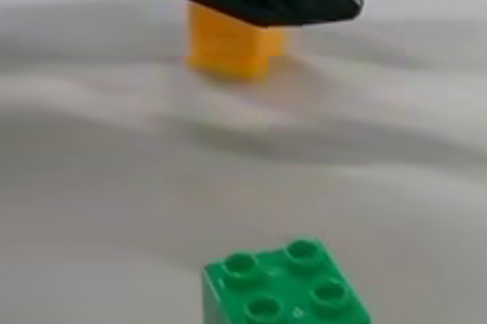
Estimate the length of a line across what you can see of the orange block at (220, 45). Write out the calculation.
Actual span ~ 3.3 cm
Opposite edges: (189, 36), (271, 60)
Span in the image = sqrt((271 - 189)**2 + (60 - 36)**2) = 85 px
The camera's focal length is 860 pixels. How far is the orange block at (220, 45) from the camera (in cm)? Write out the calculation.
Depth = focal length * actual span / span in the image = 860 * 3.3 / 85 = 33.4 cm
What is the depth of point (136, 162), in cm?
28.6
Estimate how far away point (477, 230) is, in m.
0.26
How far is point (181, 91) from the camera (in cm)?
32.1
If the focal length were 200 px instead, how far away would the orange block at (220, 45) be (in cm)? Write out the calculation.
Depth = focal length * actual span / span in the image = 200 * 3.3 / 85 = 7.8 cm
